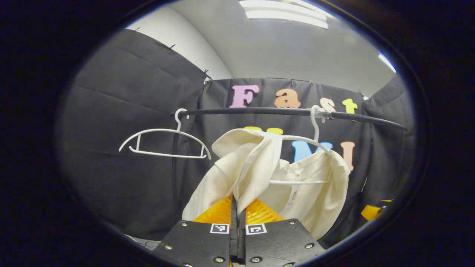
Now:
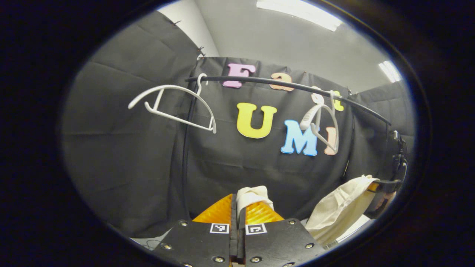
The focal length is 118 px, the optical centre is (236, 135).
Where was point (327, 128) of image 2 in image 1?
[342, 143]
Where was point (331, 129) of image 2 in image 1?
[347, 144]
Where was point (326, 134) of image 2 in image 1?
[341, 150]
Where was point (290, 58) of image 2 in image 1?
[300, 70]
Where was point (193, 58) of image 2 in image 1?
[199, 83]
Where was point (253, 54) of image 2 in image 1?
[263, 71]
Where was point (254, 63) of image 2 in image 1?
[257, 83]
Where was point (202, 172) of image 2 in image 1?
hidden
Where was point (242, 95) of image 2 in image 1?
[248, 118]
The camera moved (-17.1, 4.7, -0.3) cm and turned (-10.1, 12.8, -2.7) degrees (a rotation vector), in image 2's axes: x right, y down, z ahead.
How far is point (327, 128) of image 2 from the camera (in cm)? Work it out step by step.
Same point in image 1: (342, 143)
Lens distortion: too large to triangulate
Depth by eye ≈ 88.4 cm
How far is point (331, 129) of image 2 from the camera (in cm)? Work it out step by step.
Same point in image 1: (347, 144)
Lens distortion: too large to triangulate
Depth by eye ≈ 87.6 cm
